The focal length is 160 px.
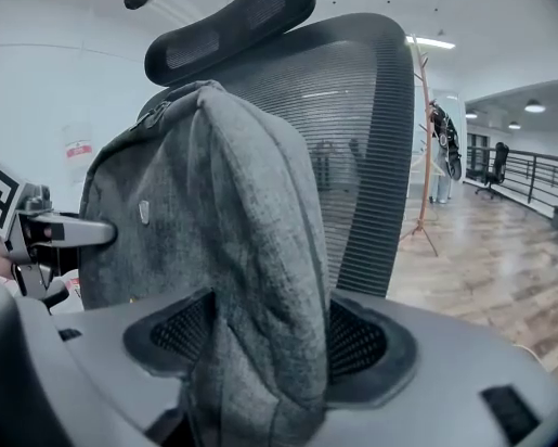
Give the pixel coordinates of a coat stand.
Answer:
(427, 151)

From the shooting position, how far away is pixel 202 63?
191 millimetres

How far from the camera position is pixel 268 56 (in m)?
0.175

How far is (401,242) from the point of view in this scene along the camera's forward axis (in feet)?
4.172

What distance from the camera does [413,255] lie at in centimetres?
113.9

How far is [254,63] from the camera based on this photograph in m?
0.184

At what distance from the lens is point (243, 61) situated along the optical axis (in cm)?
18.6

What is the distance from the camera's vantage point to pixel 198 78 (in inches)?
8.23
